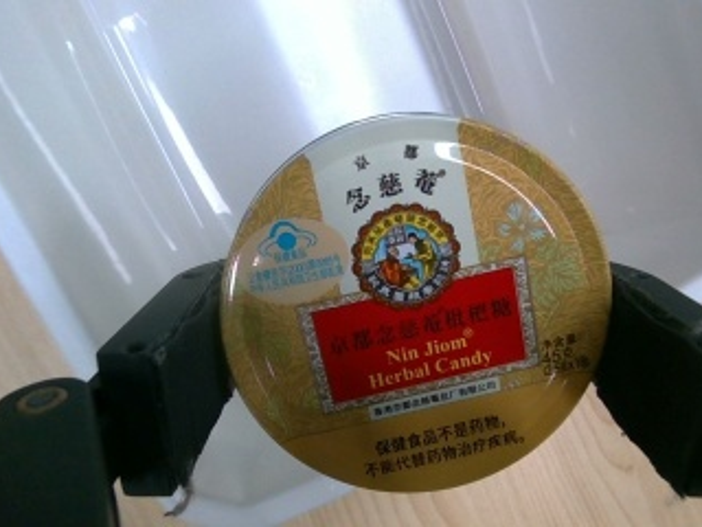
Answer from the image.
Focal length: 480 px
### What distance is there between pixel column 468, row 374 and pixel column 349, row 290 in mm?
26 mm.

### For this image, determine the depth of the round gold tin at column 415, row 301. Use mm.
79 mm.

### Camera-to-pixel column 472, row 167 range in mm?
76 mm.

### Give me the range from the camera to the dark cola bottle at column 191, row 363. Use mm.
I don't see a dark cola bottle.

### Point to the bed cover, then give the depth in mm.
This photo doesn't show any bed cover.

